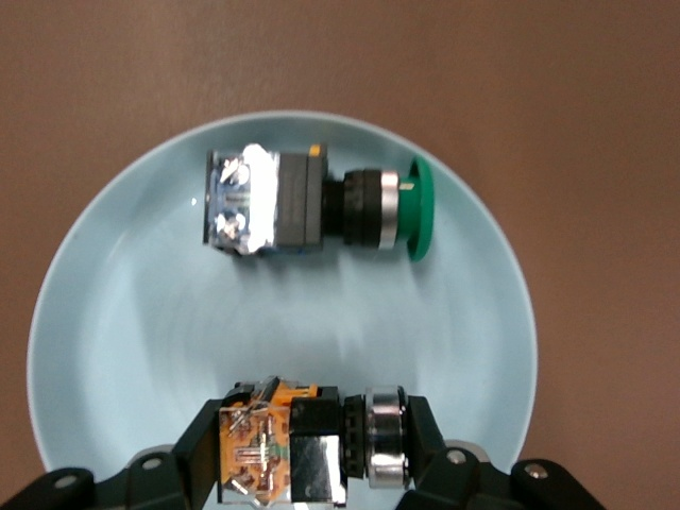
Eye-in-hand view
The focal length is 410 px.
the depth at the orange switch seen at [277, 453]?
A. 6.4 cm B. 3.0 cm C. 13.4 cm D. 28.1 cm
C

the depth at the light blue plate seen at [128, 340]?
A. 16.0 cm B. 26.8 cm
A

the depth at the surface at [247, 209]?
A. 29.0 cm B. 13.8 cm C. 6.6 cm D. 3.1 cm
B

